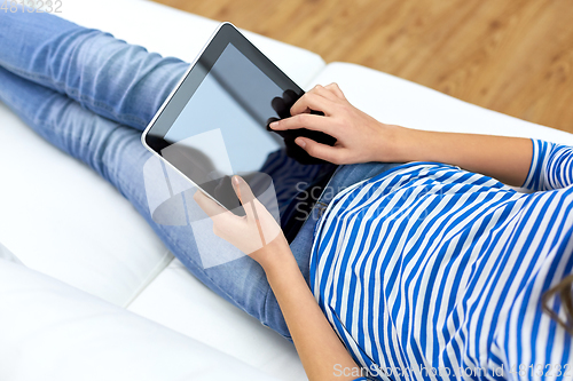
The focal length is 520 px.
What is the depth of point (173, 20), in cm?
93.4
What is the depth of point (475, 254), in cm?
52.8
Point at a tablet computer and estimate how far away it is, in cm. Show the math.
Pixel: (238, 128)
Edge pixels: (190, 66), (305, 217)
Size in the image = √((305 − 190)² + (217 − 66)²) = 190 px
True size ≈ 23.0 cm
Depth = focal length × true size ÷ size in the image = 520 × 23.0 ÷ 190 = 62.9 cm
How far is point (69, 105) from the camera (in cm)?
77.8
